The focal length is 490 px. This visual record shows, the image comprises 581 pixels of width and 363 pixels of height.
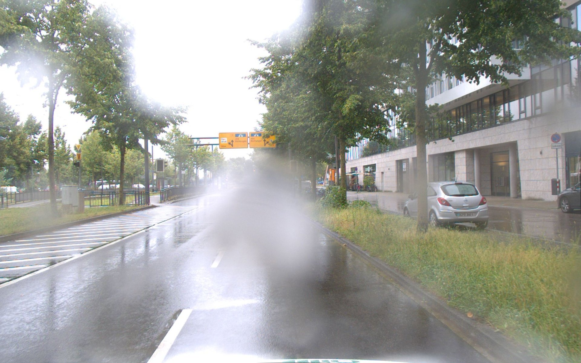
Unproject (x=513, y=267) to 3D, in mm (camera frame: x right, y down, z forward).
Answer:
(2683, 1044, 5999)

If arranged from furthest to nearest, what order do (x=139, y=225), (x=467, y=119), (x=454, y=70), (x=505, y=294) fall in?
(x=467, y=119) > (x=139, y=225) > (x=454, y=70) > (x=505, y=294)

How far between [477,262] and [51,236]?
12750 millimetres

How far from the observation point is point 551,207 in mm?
22802

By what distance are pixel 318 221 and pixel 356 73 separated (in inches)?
362

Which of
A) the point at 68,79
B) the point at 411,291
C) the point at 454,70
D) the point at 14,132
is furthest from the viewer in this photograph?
the point at 14,132

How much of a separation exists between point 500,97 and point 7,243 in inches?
1305

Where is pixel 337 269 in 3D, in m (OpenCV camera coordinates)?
(0.76, 1.54, 8.73)

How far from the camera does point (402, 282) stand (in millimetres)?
7391

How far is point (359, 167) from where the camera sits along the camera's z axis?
78420mm

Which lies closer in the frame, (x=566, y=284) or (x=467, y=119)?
(x=566, y=284)

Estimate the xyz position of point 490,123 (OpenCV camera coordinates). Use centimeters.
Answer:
(1398, -375, 3500)

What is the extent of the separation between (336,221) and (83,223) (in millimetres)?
10084

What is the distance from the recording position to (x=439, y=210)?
14795mm

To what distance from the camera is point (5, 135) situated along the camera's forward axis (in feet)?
186

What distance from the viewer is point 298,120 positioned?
24505 millimetres

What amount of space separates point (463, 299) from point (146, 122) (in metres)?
25.3

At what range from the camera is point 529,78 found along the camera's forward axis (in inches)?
1175

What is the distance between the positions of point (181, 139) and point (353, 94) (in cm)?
3356

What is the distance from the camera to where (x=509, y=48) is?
8.74 metres

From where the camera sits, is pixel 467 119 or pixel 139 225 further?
pixel 467 119

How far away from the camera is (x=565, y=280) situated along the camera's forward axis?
5.43 m

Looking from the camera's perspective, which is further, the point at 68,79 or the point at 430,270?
the point at 68,79
